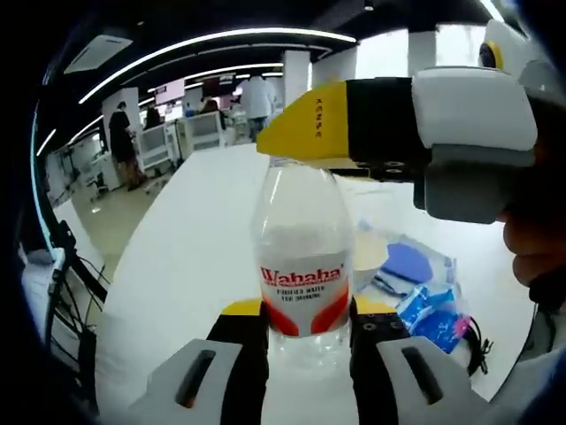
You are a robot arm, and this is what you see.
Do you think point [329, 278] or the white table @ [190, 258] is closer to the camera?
point [329, 278]
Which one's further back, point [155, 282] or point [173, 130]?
point [173, 130]
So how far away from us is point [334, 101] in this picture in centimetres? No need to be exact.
5 cm
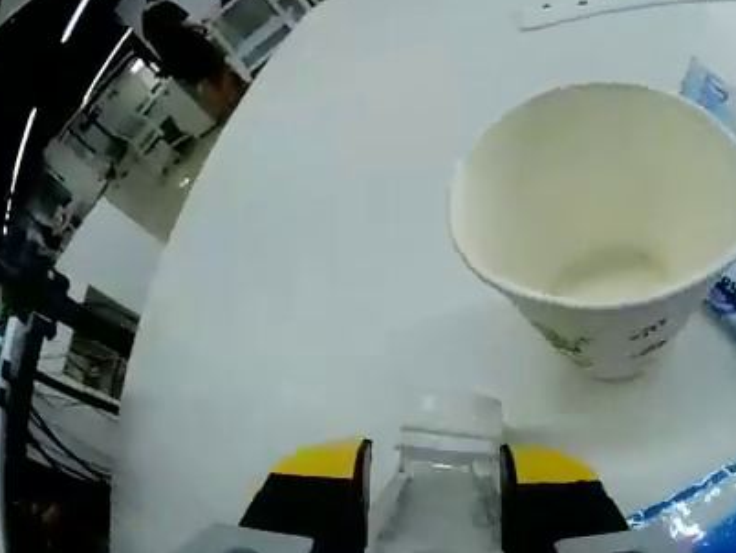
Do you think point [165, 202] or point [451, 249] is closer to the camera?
point [451, 249]
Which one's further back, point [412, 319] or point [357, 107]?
point [357, 107]
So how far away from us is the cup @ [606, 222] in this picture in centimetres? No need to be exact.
12 cm
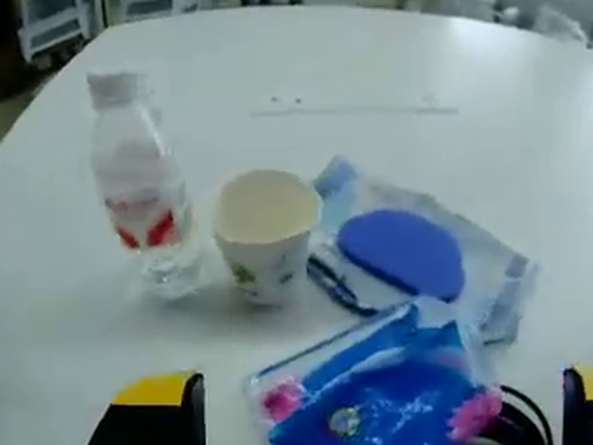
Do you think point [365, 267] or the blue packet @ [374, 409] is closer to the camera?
the blue packet @ [374, 409]
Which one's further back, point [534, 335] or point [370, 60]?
point [370, 60]
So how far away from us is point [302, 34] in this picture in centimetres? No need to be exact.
71 cm
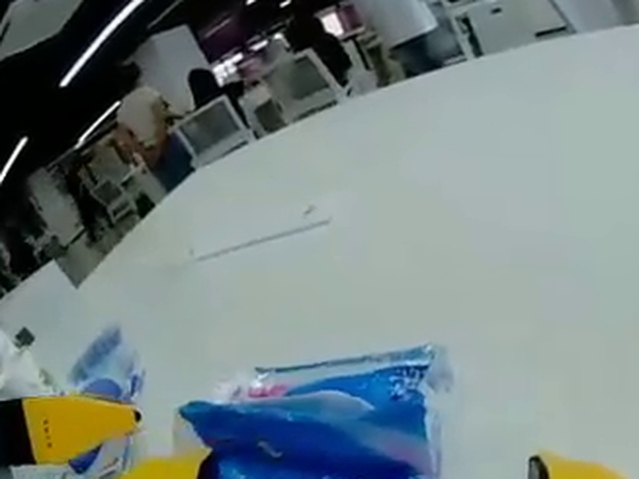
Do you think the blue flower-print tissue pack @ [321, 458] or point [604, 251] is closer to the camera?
the blue flower-print tissue pack @ [321, 458]
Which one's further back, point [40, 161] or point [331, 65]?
point [40, 161]
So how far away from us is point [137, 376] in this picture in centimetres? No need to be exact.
34 cm
